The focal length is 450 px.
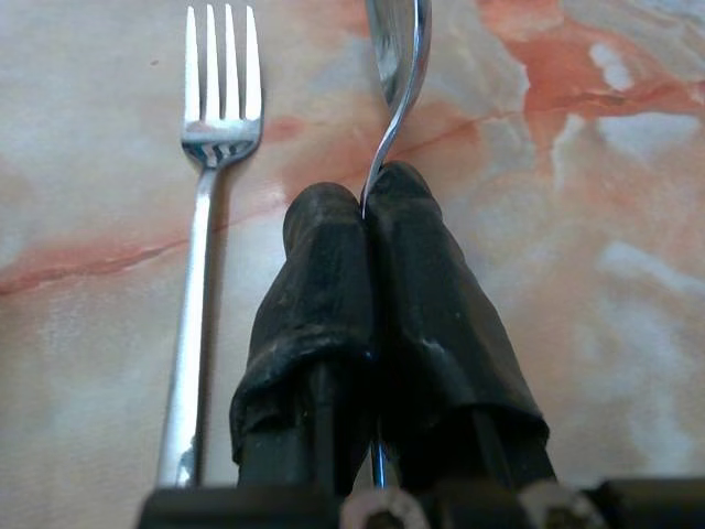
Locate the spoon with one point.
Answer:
(396, 49)

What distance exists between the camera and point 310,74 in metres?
0.14

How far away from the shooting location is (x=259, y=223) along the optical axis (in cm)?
11.5

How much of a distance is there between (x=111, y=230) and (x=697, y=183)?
161 mm

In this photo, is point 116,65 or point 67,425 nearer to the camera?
point 67,425

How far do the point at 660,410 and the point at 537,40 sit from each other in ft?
0.42

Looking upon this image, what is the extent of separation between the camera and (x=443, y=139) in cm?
13.6

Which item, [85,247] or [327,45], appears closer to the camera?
[85,247]

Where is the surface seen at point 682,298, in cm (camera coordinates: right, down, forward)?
(8.0, 1.0, 10.8)

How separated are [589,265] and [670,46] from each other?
4.04 inches

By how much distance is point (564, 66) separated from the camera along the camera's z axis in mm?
155

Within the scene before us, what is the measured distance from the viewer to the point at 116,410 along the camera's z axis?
91mm

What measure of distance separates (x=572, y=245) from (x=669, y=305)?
2.6 cm

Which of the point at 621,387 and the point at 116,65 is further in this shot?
the point at 116,65

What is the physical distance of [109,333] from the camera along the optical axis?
99 millimetres

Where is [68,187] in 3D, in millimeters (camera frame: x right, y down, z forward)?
(-76, -19, 120)

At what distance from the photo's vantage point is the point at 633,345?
102mm

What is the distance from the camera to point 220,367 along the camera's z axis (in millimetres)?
95
